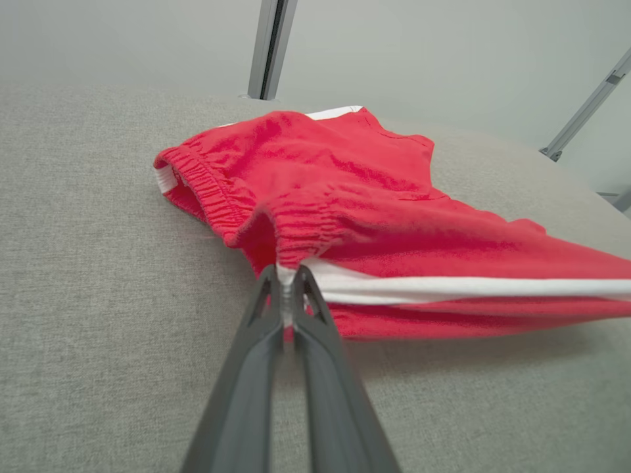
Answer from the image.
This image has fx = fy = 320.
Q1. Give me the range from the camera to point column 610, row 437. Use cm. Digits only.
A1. 21.1

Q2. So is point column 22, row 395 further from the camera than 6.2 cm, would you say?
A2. yes

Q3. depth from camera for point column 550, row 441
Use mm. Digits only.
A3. 197

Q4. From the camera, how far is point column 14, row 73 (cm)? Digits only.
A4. 54.7

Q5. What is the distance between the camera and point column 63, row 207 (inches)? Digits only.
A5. 7.7

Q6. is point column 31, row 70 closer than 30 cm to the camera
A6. no

